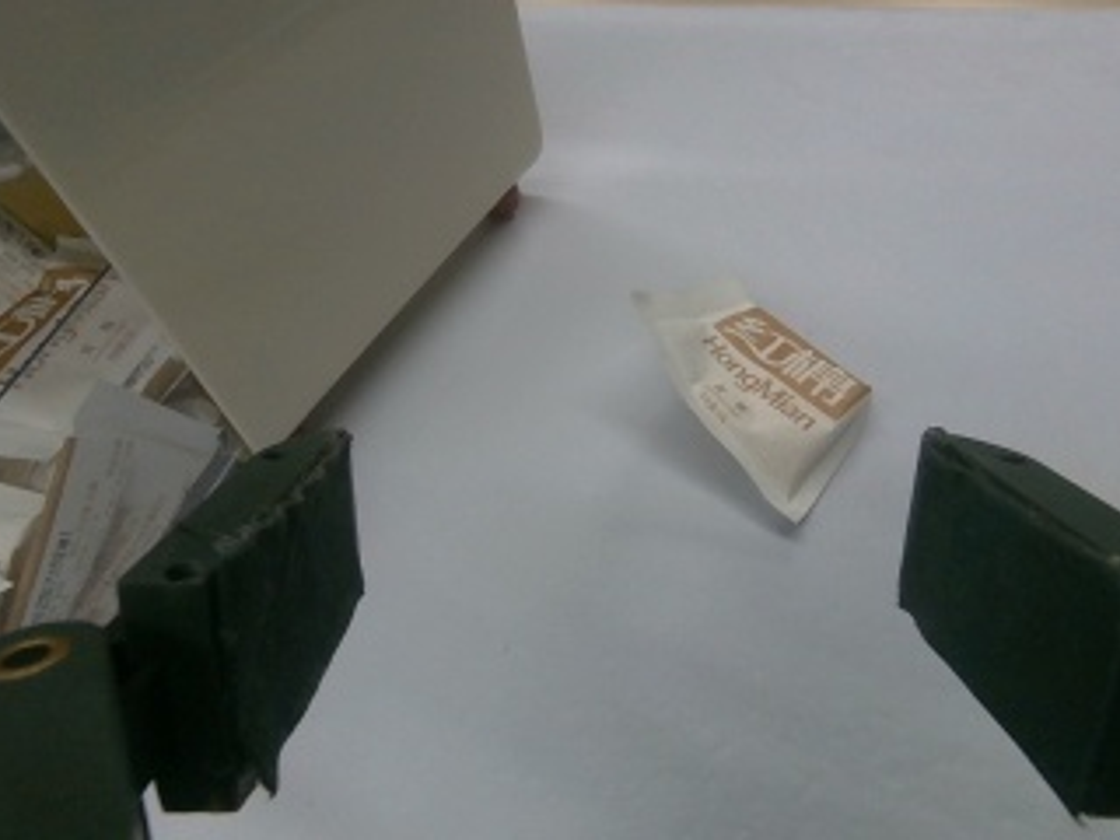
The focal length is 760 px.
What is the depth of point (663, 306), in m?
0.199
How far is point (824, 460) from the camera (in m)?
0.186
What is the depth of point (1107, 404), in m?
0.187
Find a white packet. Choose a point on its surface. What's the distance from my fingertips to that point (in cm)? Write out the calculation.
Where the fingertips would meet: at (618, 464), depth ~ 11.2 cm
White packet: at (778, 400), depth ~ 19.1 cm
Forward = object depth - fingertip depth = 19.1 - 11.2 = 7.9 cm
Right of the fingertips ~ 4.6 cm
Down from the fingertips ~ -1.1 cm
Total distance = sqrt(forward**2 + right**2 + down**2) = sqrt(7.9**2 + 4.6**2 + (-1.1)**2) = 9.2 cm
